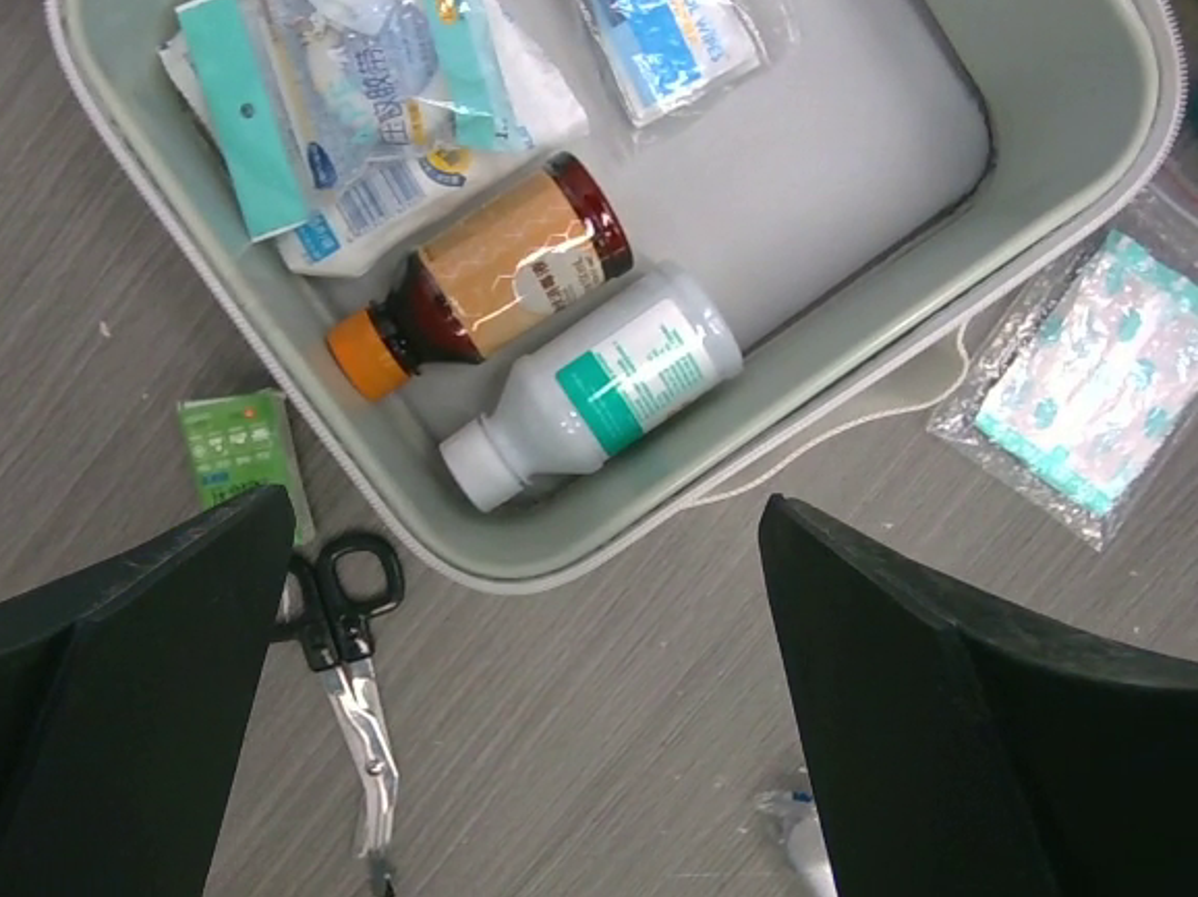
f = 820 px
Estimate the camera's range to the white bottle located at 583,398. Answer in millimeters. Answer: 255 mm
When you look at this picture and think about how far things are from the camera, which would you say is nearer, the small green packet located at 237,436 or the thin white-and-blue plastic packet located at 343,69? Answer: the thin white-and-blue plastic packet
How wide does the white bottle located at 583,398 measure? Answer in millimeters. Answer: 41 mm
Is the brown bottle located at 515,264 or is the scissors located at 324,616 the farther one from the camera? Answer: the scissors
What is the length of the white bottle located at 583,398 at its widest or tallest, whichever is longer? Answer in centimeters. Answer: 9.9 cm
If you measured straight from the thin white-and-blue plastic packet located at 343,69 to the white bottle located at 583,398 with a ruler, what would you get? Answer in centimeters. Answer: 12.5 cm
